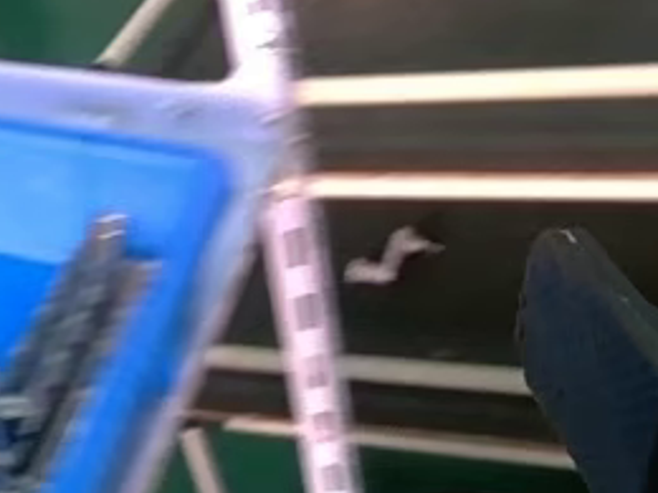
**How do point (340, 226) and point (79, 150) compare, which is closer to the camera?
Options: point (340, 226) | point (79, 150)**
point (79, 150)

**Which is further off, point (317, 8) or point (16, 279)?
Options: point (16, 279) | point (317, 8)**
point (317, 8)

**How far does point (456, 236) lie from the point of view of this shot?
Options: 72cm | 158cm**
158cm

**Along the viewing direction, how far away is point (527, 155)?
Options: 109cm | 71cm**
109cm

